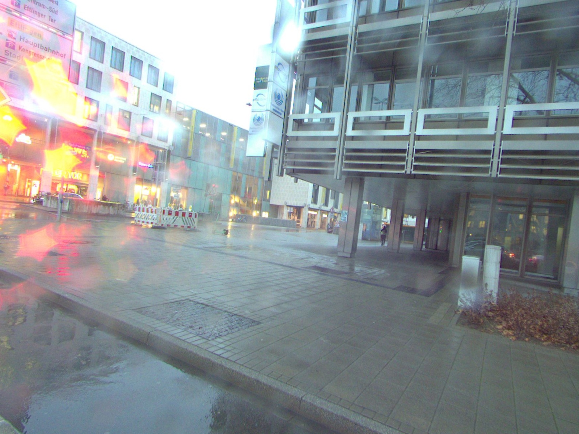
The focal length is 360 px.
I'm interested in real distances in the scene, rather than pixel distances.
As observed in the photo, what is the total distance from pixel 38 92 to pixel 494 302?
1246cm

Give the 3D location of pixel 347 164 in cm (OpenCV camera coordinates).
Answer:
(228, -195, 1381)

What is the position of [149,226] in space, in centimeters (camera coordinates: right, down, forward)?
(-788, 54, 2058)

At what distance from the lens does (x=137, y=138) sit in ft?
165

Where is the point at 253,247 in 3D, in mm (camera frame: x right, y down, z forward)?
(-1420, 1181, 14381)

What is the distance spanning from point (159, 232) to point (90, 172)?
106 ft

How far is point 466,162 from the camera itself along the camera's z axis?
11655 millimetres

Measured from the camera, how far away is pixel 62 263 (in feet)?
24.5

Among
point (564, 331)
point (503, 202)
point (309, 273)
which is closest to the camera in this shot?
point (564, 331)

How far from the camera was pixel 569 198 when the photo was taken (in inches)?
495

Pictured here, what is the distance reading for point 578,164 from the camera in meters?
10.1

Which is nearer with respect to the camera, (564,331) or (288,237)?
(564,331)

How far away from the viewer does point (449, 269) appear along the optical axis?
512 inches

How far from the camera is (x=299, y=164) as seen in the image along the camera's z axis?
49.0ft

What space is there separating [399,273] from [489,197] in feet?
19.8

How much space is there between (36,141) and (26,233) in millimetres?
39346

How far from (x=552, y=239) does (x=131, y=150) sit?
2042 inches

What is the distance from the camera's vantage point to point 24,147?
1685 inches

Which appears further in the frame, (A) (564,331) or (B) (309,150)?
(B) (309,150)

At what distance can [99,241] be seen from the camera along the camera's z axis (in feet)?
37.0

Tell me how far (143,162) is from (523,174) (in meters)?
53.6

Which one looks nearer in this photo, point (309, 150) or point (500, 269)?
point (500, 269)

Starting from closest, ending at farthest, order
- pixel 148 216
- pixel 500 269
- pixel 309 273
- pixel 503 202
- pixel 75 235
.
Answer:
pixel 500 269 < pixel 309 273 < pixel 75 235 < pixel 503 202 < pixel 148 216
